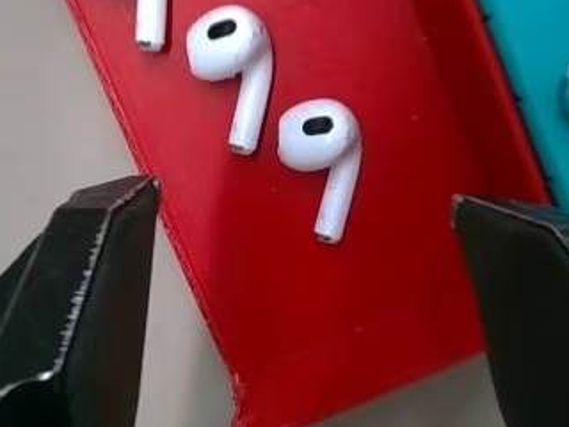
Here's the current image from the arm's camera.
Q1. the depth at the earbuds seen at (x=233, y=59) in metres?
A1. 0.141

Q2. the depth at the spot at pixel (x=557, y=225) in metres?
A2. 0.081

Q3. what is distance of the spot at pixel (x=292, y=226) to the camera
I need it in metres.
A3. 0.156

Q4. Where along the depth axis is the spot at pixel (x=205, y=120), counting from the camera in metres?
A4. 0.151

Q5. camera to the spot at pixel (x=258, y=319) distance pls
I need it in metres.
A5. 0.157

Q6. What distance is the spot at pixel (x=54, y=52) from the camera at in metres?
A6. 0.147

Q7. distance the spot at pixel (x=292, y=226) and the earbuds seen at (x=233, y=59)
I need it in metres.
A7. 0.039

